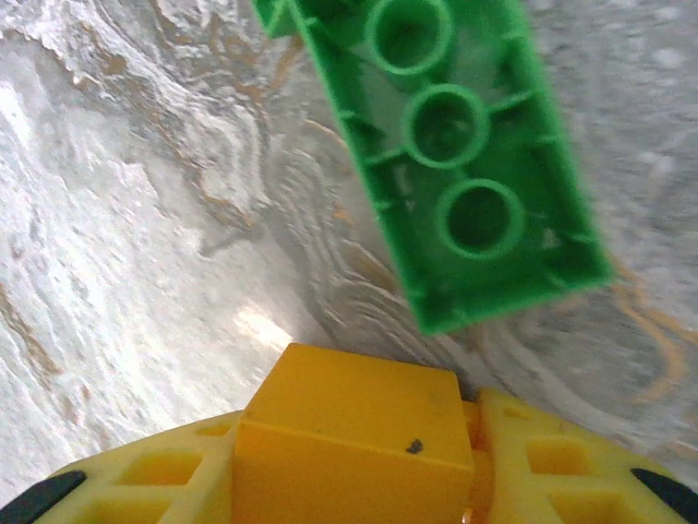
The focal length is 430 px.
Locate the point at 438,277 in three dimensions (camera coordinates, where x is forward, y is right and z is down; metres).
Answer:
(0.086, 0.018, 0.003)

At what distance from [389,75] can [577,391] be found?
7.5 cm

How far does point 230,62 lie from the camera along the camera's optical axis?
0.319 ft

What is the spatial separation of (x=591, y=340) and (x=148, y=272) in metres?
0.11

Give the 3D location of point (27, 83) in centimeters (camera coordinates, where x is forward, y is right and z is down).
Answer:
(11.3, -8.6, -4.8)

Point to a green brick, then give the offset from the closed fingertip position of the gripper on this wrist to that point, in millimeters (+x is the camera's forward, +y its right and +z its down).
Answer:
(458, 187), offset (-24, 16, -48)

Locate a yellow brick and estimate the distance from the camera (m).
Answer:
[349, 427], 0.072 m

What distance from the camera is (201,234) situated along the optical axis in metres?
0.11

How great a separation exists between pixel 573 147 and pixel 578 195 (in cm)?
2.5

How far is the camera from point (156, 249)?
11.2cm

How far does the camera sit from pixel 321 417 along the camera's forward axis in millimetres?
74

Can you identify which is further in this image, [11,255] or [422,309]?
[11,255]

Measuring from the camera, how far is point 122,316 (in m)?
0.12

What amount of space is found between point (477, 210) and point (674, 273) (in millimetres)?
41

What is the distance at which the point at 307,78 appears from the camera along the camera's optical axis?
3.68 inches

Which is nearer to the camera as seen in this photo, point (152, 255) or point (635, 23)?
point (635, 23)

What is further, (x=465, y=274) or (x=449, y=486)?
(x=465, y=274)

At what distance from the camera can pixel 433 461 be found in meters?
0.07

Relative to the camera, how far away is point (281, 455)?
0.228ft
